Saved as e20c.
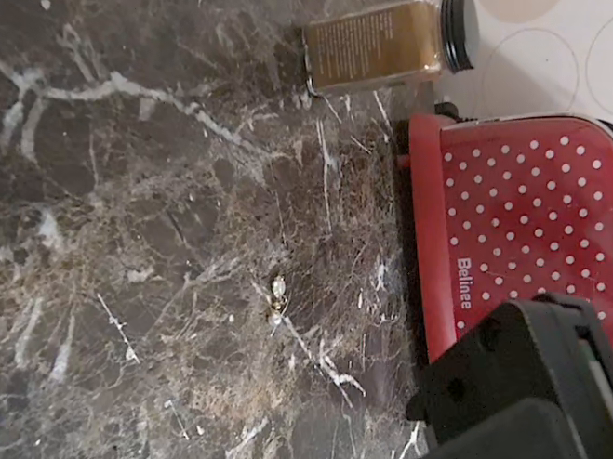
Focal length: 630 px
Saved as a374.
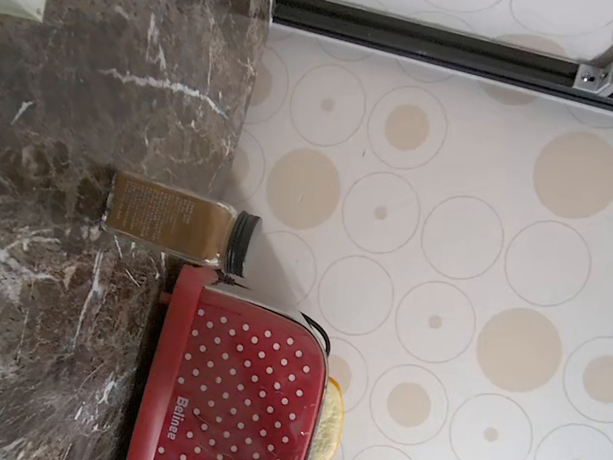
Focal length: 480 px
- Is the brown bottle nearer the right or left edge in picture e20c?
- right
